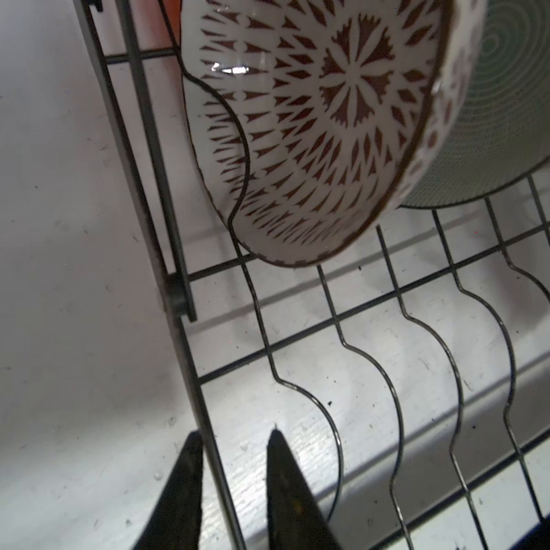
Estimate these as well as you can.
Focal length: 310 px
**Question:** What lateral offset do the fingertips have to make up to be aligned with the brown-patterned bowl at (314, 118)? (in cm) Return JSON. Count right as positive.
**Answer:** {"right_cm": 3}

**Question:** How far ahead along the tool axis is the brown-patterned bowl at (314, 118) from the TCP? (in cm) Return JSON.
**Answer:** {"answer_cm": 7}

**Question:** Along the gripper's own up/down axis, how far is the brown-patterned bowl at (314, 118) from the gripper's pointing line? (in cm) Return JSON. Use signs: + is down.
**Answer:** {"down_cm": -8}

